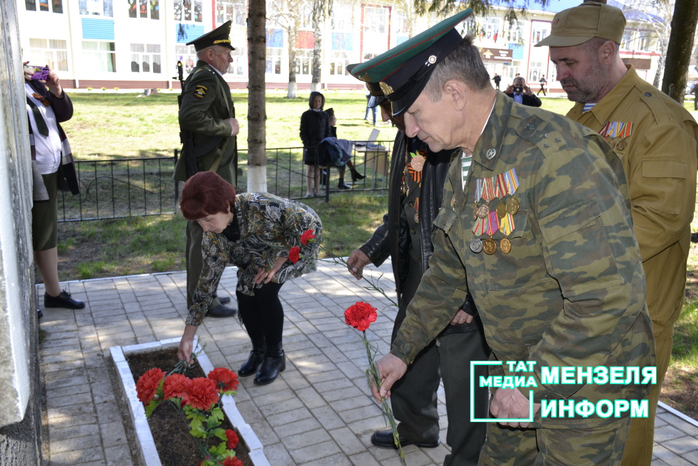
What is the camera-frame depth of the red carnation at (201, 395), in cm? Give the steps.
Edge pixels: (184, 394), (218, 394)
True size across the view: about 16.3 cm
Size in pixels = 218 - 184 = 34 px
Focal length: about 610 px
Distance from the camera = focal length * true size / size in pixels = 610 * 16.3 / 34 = 292.4 cm
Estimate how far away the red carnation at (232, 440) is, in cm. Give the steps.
Edge pixels: (230, 429), (233, 449)
True size across the view: about 9.9 cm
Size in pixels = sqrt((233 - 230)^2 + (449 - 429)^2) = 20 px
Distance from the camera = focal length * true size / size in pixels = 610 * 9.9 / 20 = 301.9 cm
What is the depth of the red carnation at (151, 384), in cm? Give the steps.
Edge pixels: (157, 367), (140, 401)
True size across the view: about 17.8 cm
Size in pixels = sqrt((157 - 140)^2 + (401 - 367)^2) = 38 px
Distance from the camera = focal length * true size / size in pixels = 610 * 17.8 / 38 = 285.7 cm
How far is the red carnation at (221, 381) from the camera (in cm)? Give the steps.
Edge pixels: (207, 376), (237, 377)
True size across the view: about 15.7 cm
Size in pixels = sqrt((237 - 207)^2 + (377 - 376)^2) = 30 px
Distance from the camera = focal length * true size / size in pixels = 610 * 15.7 / 30 = 319.2 cm
